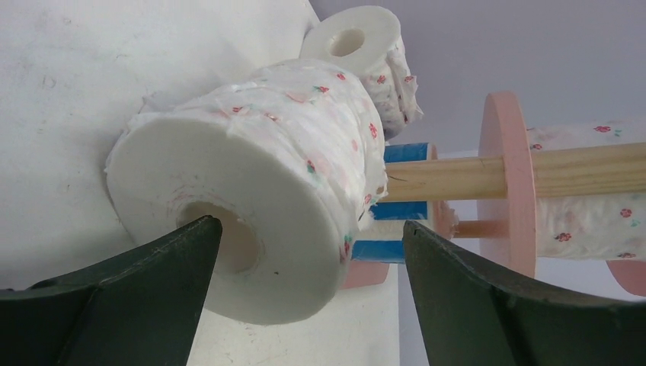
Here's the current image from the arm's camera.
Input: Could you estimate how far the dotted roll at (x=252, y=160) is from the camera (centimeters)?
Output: 11.1
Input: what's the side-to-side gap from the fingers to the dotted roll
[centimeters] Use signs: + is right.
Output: -1.8
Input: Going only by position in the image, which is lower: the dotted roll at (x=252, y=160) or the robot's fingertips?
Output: the robot's fingertips
